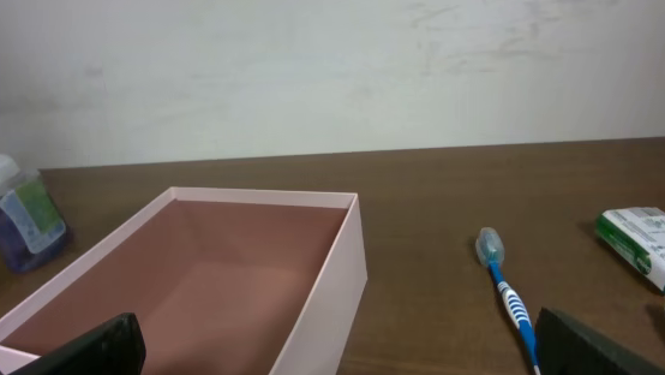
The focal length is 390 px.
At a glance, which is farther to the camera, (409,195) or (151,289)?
(409,195)

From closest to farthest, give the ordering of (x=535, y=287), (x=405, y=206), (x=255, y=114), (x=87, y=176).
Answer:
1. (x=535, y=287)
2. (x=405, y=206)
3. (x=255, y=114)
4. (x=87, y=176)

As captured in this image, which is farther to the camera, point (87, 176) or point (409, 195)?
point (87, 176)

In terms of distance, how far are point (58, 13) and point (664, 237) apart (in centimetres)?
83.6

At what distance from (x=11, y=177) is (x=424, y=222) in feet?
1.556

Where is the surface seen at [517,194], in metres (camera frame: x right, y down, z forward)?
(0.221, 0.008, 0.464)

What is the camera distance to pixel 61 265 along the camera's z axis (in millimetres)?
462

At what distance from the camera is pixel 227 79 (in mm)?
621

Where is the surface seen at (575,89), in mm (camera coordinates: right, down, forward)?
(335, -135, 536)

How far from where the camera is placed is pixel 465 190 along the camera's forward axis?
490 millimetres

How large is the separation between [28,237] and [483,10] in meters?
0.629

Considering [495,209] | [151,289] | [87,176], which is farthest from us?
[87,176]

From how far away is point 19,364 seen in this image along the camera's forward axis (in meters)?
0.225

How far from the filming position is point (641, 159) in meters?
0.498

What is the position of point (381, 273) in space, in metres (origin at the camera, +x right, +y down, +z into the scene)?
(0.046, 0.082, 0.373)

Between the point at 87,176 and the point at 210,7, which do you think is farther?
the point at 87,176

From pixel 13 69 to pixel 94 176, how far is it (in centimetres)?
22.9

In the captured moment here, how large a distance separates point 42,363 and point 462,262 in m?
0.353

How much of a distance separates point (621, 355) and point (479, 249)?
1.030 feet

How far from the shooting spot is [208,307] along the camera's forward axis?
36.2 centimetres

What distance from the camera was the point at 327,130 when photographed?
0.633 metres

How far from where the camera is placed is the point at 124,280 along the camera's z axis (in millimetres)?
329

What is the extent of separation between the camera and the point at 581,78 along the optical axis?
0.528 metres
